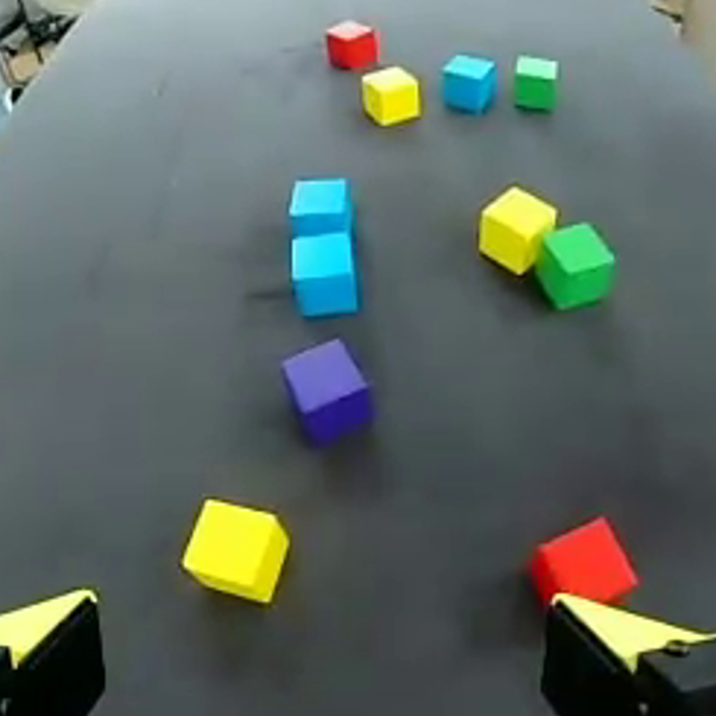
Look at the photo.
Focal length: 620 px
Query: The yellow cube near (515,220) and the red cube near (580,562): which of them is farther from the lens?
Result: yellow cube
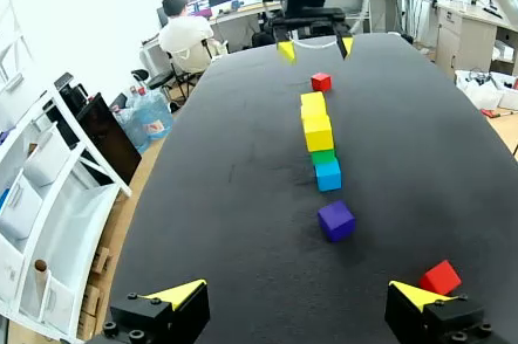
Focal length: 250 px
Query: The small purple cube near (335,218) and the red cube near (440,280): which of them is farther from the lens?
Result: small purple cube
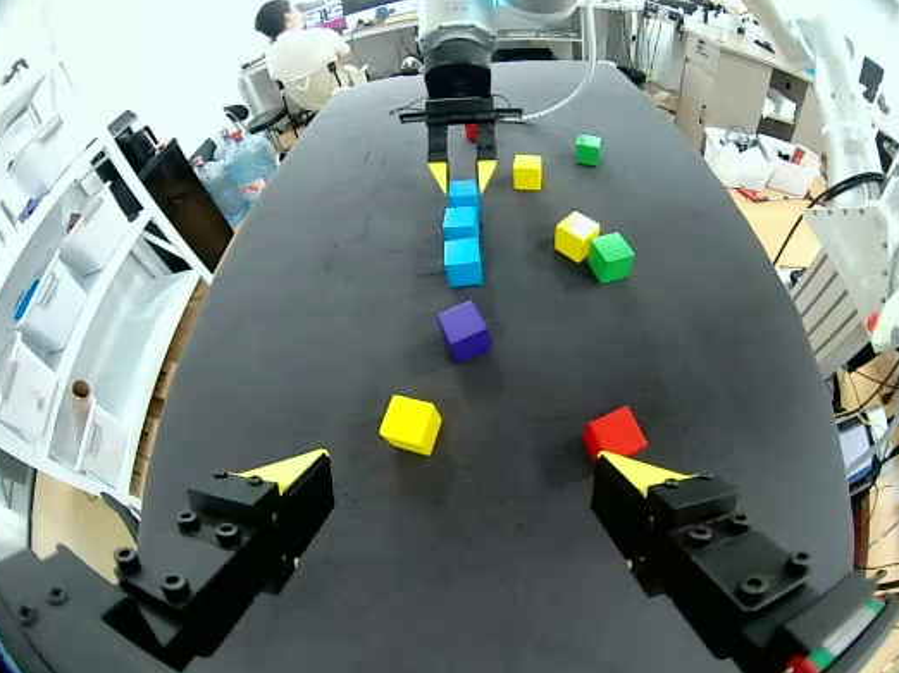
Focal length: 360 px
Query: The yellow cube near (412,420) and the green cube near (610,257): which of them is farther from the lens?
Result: green cube
